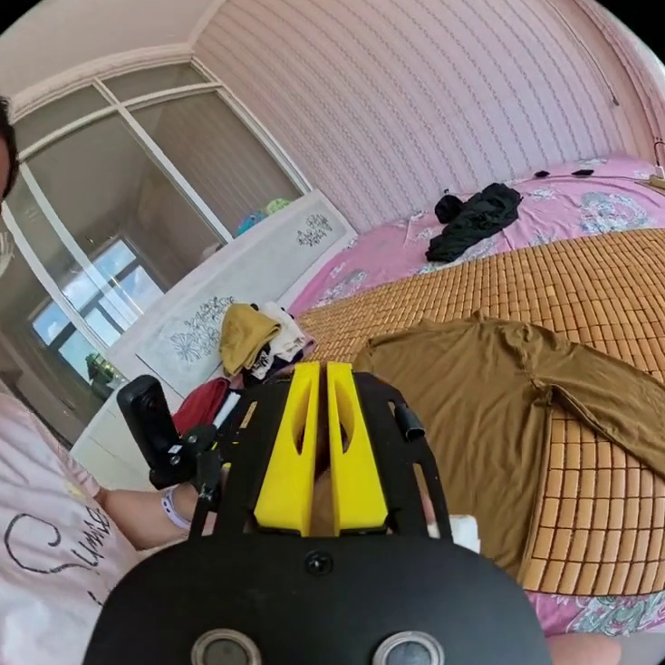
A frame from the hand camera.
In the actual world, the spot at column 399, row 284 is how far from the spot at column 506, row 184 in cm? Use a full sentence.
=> Going straight from the spot at column 399, row 284 to the spot at column 506, row 184 covers 94.6 cm.
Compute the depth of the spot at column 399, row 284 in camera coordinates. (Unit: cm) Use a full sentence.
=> The estimated depth of the spot at column 399, row 284 from the camera is 84.1 cm.
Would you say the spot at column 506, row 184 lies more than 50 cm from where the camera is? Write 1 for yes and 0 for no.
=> 1
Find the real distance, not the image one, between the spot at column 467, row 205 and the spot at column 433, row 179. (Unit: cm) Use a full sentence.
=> The spot at column 467, row 205 and the spot at column 433, row 179 are 64.7 cm apart.
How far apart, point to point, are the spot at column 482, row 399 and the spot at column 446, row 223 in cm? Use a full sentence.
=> From the spot at column 482, row 399 to the spot at column 446, row 223 it is 97.7 cm.
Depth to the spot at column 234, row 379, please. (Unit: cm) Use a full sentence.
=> Looking through the camera, the spot at column 234, row 379 is about 85.2 cm away.
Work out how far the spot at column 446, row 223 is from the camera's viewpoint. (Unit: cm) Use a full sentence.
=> The depth of the spot at column 446, row 223 is 106.1 cm.
